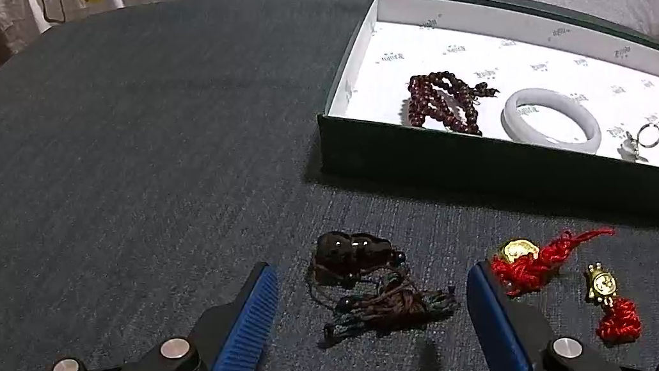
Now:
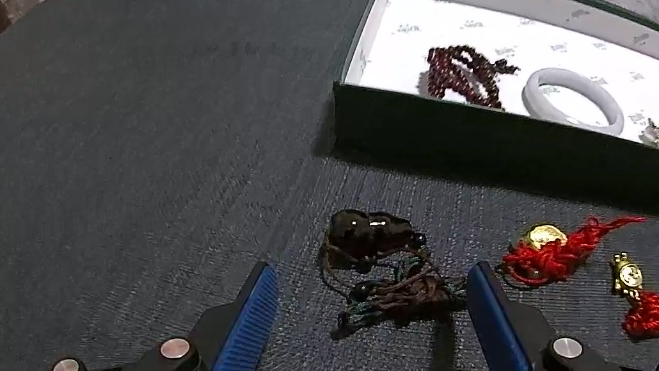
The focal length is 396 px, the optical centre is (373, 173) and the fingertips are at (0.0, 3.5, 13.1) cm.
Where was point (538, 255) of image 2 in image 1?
[511, 269]
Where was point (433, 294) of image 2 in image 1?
[410, 306]
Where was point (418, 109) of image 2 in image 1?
[398, 138]
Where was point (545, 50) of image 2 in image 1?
[526, 70]
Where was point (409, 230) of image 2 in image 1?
[389, 249]
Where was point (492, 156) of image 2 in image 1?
[469, 178]
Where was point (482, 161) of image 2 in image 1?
[459, 182]
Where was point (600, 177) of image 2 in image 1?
[575, 192]
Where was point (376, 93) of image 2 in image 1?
[359, 124]
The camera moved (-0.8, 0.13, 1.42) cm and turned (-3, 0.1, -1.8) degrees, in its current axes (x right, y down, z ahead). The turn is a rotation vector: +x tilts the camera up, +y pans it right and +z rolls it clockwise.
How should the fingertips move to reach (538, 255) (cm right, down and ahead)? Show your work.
Match in image 1: (511, 269)
Lens distortion: too large to triangulate
Depth by eye ≈ 14.0 cm
Right of the camera ≈ 6.3 cm
Down from the camera ≈ 3.2 cm
Offset = (right, down, depth) - fingertips = (6.3, 3.2, 14.0) - (0.0, 3.5, 13.1) = (6.3, -0.3, 0.9) cm
Is that point where the fingertips would close? no
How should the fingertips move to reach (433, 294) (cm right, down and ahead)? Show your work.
Match in image 1: (410, 306)
Lens distortion: small
With the camera's turn undone = (410, 306) rotated by (3, -0.1, 1.8) degrees = (405, 284)
Parallax in x = 405 - 433 = -28 px
Pixels from centre = 405 - 373 = 32 px
Depth = (focal length · move right - pixels from centre · move ahead) / parallax = (396 · (-0.8) - 32 · 1.42) / (-28) = (-316.8 - 45.44) / (-28) = -362.24 / (-28) = 12.9 cm
Right of the camera ≈ 2.0 cm
Down from the camera ≈ 4.1 cm
Offset = (right, down, depth) - fingertips = (2.0, 4.1, 12.9) - (0.0, 3.5, 13.1) = (2.0, 0.6, -0.2) cm
Is that point where the fingertips would close? maybe
